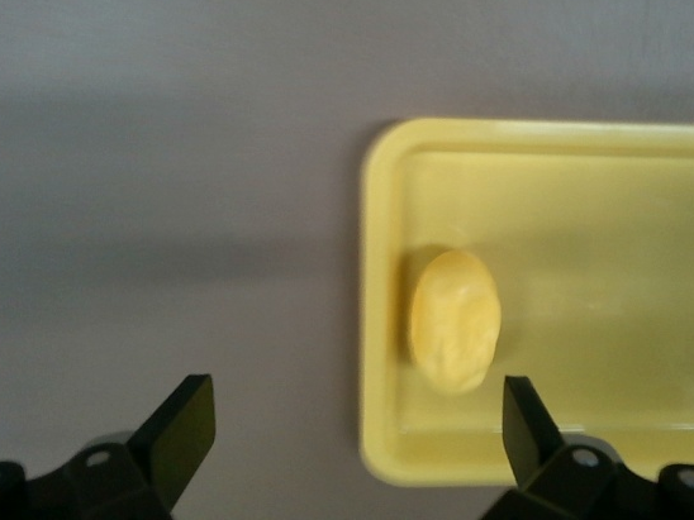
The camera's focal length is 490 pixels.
> How far does the small oblong yellow potato lie from the point of view of this shot?
0.306 m.
> Does the small oblong yellow potato measure wider than 0.041 m across? Yes or no?
Yes.
> The small oblong yellow potato length?
0.093 m.
